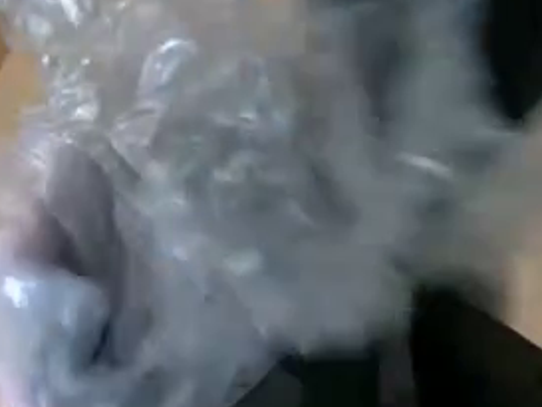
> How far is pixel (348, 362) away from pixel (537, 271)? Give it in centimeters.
17.8 cm
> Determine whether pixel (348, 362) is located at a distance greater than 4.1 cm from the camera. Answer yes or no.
yes
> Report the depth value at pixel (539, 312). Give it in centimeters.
22.3 cm
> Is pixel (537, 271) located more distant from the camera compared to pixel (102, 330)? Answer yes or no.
yes
